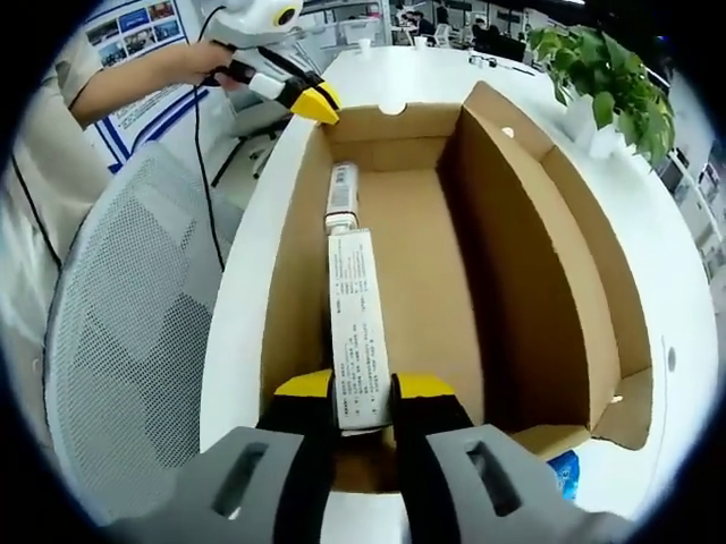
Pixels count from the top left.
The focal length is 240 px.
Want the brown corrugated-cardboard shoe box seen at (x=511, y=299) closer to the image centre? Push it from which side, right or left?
Right
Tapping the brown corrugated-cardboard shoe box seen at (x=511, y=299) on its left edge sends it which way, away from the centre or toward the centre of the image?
Away from the centre
